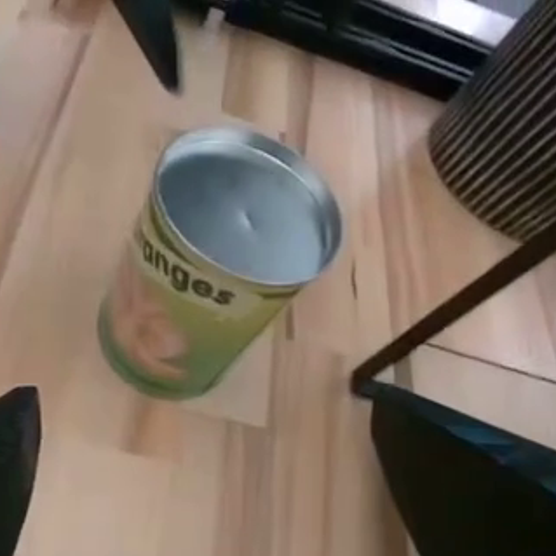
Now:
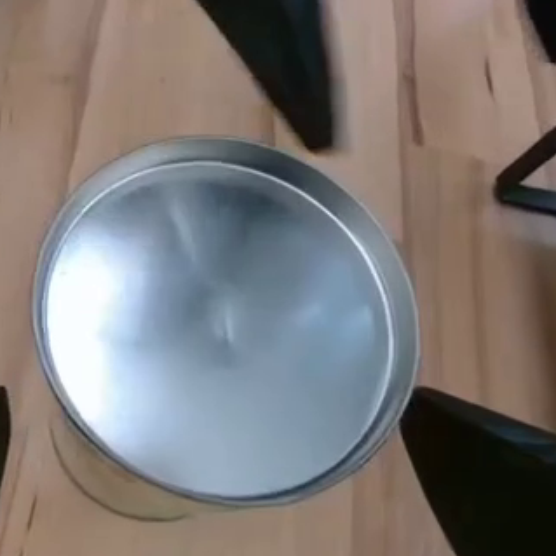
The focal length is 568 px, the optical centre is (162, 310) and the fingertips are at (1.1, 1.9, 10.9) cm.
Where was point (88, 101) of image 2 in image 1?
[3, 278]
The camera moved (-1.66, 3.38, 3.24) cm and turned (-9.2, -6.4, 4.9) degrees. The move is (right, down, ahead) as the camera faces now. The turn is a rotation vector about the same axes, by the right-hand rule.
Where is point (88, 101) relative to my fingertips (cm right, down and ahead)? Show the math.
Same point in image 1: (3, 278)
Lens distortion: small
With the camera's turn undone = (3, 278) rotated by (9.2, 6.4, -4.9) degrees = (61, 198)
Disparity in y = 198 - 101 = 97 px
Pixels from centre = 198 - 310 = -112 px
Depth = (focal length * move down - pixels from centre * move ahead) / disparity = (568 * 3.38 - (-112) * 3.24) / 97 = (1919.84 - (-362.88)) / 97 = 2282.72 / 97 = 23.5 cm
Right of the camera = (x - centre x) * depth / focal length = (88 - 162) * 23.5 / 568 = -3.1 cm
Down from the camera = (y - centre y) * depth / focal length = (101 - 310) * 23.5 / 568 = -8.6 cm
Offset = (right, down, depth) - fingertips = (-3.1, -8.6, 23.5) - (1.1, 1.9, 10.9) = (-4.2, -10.5, 12.6) cm
Between the fingers? no
